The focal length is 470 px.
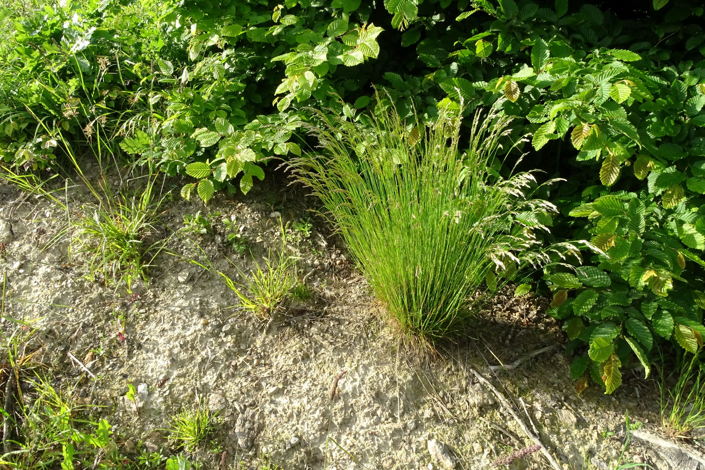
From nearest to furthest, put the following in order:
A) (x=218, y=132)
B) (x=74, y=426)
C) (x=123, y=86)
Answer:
(x=74, y=426), (x=218, y=132), (x=123, y=86)

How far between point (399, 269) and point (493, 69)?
3.93 feet

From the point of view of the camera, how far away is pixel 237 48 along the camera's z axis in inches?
107

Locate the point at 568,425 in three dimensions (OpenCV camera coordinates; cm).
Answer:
(99, 87, 216)

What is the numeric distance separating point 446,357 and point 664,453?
1.02m

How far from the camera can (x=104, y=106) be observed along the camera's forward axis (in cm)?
261

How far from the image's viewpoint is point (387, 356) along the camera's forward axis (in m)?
2.29

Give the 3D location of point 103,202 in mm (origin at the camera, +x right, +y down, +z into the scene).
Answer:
(-1438, -187, 2721)

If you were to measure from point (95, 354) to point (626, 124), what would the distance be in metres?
2.49

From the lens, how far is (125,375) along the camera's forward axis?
215 cm

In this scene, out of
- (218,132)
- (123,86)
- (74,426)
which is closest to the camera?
(74,426)

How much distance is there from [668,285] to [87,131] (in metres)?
2.76

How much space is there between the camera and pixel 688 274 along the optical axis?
2170mm

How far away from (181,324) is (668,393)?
2.46 m

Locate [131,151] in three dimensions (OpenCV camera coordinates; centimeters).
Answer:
(-125, -48, 267)

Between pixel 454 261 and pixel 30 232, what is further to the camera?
pixel 30 232

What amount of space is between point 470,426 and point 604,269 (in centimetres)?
94

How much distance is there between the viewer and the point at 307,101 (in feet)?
8.47

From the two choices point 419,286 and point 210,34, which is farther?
point 210,34

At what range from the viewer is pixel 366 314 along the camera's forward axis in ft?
8.04

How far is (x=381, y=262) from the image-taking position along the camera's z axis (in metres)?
2.16

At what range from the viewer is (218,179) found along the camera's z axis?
2.38m

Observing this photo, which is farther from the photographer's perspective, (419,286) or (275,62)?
(275,62)
